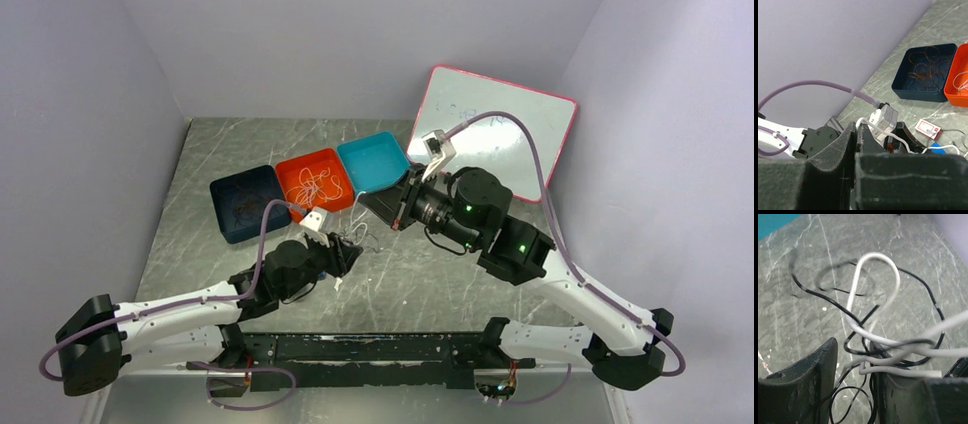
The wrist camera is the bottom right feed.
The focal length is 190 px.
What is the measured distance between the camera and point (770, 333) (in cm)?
26.4

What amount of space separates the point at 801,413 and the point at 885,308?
31.6 centimetres

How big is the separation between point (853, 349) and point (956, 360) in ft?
0.781

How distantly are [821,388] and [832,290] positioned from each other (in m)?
0.262

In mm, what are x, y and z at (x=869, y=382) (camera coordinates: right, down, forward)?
(10, 100, 298)

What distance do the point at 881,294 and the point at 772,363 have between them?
23.3 centimetres

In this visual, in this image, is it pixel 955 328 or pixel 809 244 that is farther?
pixel 955 328

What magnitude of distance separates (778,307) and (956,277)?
0.470 m

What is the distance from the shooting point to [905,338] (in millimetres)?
365

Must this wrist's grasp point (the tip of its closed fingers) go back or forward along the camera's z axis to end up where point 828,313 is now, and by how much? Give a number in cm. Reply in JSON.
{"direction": "forward", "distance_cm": 16.6}

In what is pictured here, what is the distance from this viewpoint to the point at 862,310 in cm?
34.6

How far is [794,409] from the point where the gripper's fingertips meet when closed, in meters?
0.094

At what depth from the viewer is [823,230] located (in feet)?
1.251

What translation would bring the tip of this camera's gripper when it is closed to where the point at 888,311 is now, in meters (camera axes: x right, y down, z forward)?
(0.059, -0.034, 0.224)

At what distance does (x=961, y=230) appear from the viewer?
0.601 meters

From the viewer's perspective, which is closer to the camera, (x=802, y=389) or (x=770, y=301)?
(x=802, y=389)

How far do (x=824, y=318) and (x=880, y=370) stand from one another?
23.1cm

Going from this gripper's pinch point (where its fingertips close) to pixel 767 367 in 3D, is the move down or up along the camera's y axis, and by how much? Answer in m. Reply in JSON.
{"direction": "down", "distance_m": 0.045}

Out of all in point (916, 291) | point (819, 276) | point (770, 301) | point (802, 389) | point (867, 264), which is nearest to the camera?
point (802, 389)

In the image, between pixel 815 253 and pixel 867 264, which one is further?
pixel 867 264

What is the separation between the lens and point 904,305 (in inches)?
15.61

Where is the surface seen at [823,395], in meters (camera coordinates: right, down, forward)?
(-0.020, 0.038, 0.093)

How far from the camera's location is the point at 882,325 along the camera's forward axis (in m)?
0.353

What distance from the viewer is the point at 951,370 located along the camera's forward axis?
385 mm

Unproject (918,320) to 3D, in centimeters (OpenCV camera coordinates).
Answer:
(11.7, 0.4, 39.8)

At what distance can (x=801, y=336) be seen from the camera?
0.281m

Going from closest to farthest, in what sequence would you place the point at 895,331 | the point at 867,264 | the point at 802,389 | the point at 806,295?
1. the point at 802,389
2. the point at 806,295
3. the point at 895,331
4. the point at 867,264
